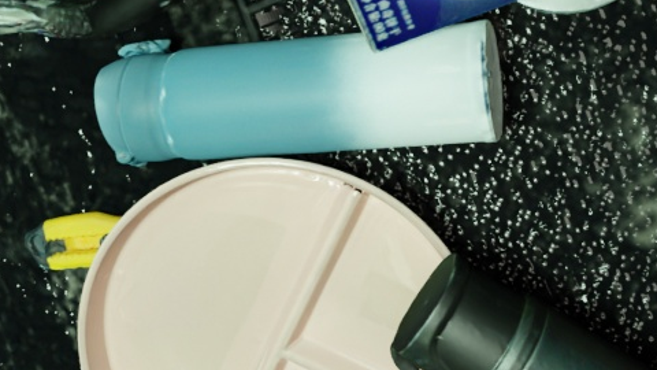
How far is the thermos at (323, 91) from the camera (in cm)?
67.7
